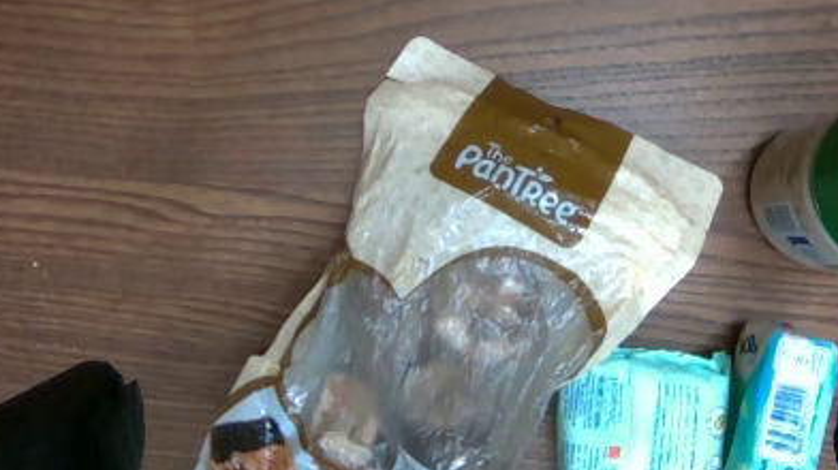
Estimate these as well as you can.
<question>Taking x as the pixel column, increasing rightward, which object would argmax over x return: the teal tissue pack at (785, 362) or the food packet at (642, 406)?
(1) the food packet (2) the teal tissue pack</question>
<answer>2</answer>
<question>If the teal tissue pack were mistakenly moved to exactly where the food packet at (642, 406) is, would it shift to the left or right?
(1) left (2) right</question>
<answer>1</answer>
